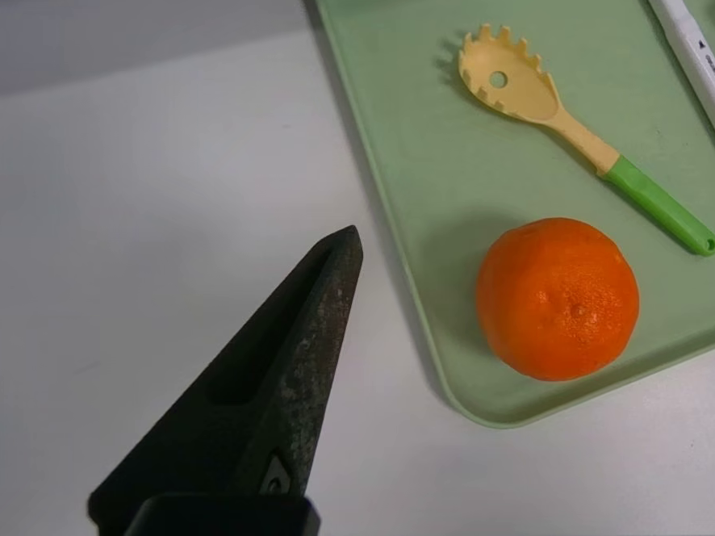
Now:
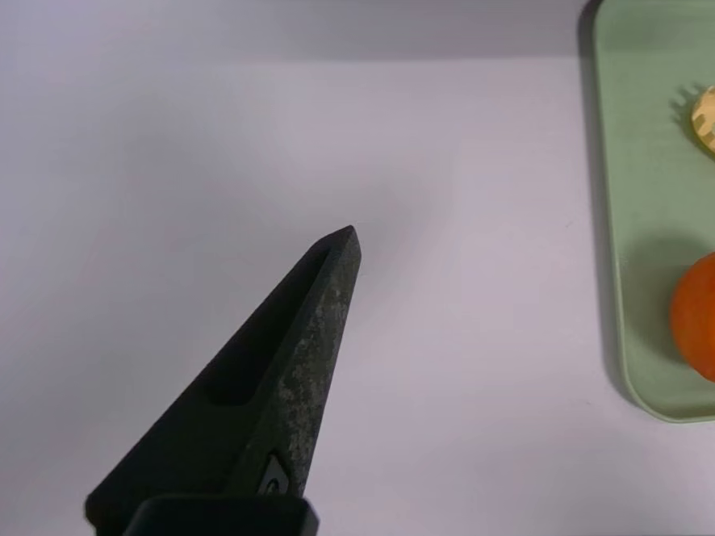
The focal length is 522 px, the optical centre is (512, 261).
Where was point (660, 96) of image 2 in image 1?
[421, 56]
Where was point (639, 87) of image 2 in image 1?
[392, 51]
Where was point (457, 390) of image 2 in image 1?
hidden
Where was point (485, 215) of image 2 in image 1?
[239, 250]
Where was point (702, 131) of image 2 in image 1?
[473, 88]
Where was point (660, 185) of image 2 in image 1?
[443, 161]
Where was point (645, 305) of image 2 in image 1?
[456, 304]
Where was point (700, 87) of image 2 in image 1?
[463, 36]
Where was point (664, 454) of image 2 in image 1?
[516, 461]
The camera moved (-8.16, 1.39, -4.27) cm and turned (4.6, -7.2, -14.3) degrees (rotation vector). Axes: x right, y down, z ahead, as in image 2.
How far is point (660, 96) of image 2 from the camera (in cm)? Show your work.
In image 1: (421, 56)
Lens distortion: small
Without the rotation = (421, 56) rotated by (-4.6, 7.2, 14.3) degrees = (535, 97)
Parallax in x = 535 − 660 = -125 px
Pixels from centre = 535 − 512 = 23 px
Depth = (focal length × move right − pixels from centre × move ahead) ÷ parallax = (522 × (-8.16) − 23 × (-4.27)) ÷ (-125) = (-4259.52 − (-98.21)) ÷ (-125) = -4161.31 ÷ (-125) = 33.3 cm
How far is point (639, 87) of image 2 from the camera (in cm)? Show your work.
In image 1: (392, 51)
Lens distortion: small
Without the rotation = (392, 51) rotated by (-4.6, 7.2, 14.3) degrees = (509, 87)
Parallax in x = 509 − 639 = -130 px
Pixels from centre = 509 − 512 = -3 px
Depth = (focal length × move right − pixels from centre × move ahead) ÷ parallax = (522 × (-8.16) − (-3) × (-4.27)) ÷ (-130) = (-4259.52 − 12.81) ÷ (-130) = -4272.33 ÷ (-130) = 32.9 cm
